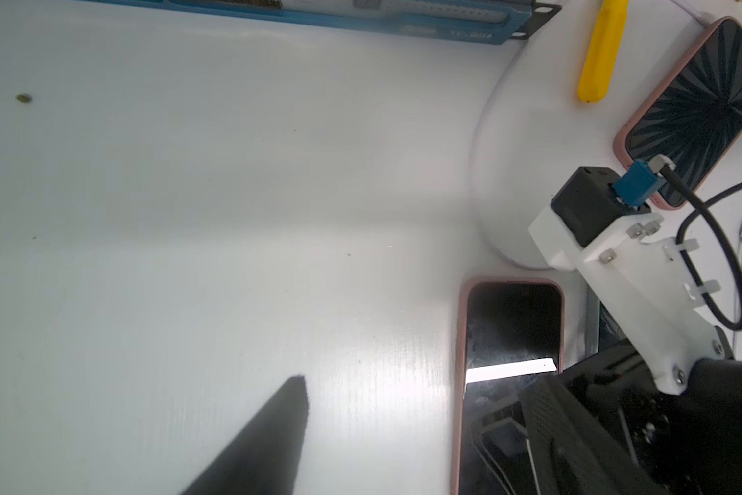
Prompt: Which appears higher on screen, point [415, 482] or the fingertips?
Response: the fingertips

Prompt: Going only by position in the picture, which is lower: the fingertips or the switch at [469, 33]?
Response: the fingertips

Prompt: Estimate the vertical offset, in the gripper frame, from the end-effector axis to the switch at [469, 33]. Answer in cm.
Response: up: 8.2 cm

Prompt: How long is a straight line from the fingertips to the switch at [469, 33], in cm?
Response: approximately 20.4 cm

